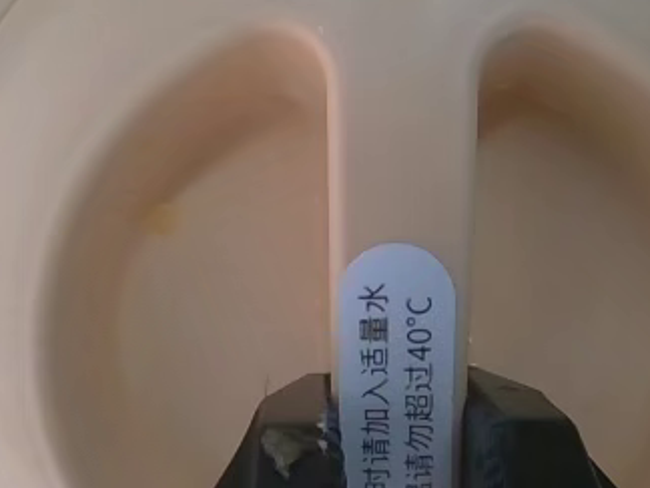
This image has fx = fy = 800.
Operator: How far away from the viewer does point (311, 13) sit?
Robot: Depth: 93 mm.
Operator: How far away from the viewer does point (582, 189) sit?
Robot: Depth: 113 mm.
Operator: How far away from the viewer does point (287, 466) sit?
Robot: Depth: 71 mm.
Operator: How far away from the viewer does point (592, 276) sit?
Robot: Depth: 114 mm.
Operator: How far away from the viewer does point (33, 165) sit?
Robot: Depth: 98 mm.
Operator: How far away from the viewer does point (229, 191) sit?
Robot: Depth: 113 mm.
